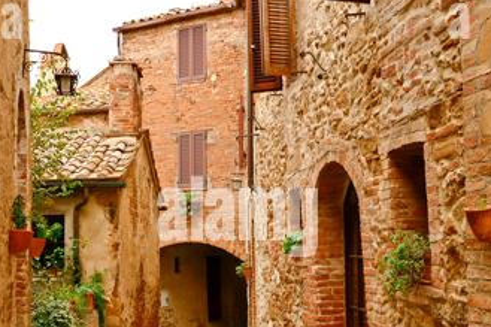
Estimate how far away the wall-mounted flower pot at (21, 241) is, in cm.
505.9
